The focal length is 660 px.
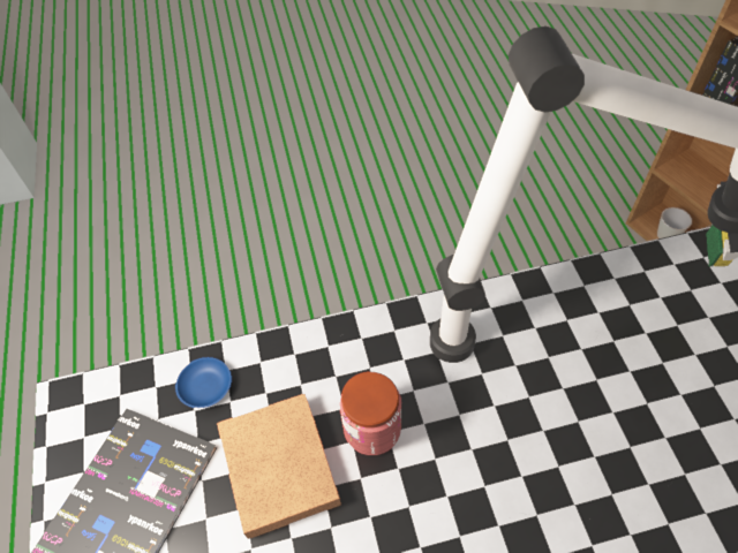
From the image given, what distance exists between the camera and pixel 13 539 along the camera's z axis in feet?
5.497

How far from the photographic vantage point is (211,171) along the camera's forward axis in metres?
2.393

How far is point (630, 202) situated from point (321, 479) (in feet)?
5.595

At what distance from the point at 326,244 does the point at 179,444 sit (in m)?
1.245

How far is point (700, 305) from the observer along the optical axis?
3.686 feet

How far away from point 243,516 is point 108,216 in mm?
1646

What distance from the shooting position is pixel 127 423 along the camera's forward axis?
1.022 m

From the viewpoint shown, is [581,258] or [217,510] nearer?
[217,510]

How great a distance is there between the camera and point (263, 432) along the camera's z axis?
0.984 meters

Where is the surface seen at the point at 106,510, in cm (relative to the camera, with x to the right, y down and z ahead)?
(-37.7, 33.7, 94.7)

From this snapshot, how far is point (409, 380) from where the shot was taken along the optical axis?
106.2cm

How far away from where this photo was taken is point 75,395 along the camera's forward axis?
1067mm

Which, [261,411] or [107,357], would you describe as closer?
[261,411]

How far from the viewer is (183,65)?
274.8 centimetres

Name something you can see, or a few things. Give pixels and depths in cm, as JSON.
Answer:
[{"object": "bowl", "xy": [203, 383], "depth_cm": 106.8}, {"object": "jar", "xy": [371, 413], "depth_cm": 90.8}, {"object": "box", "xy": [277, 466], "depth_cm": 95.4}]

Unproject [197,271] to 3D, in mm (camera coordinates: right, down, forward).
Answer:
(-556, -17, 2138)

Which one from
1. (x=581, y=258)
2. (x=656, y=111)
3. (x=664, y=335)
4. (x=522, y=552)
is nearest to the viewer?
(x=656, y=111)

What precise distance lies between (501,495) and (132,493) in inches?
21.11
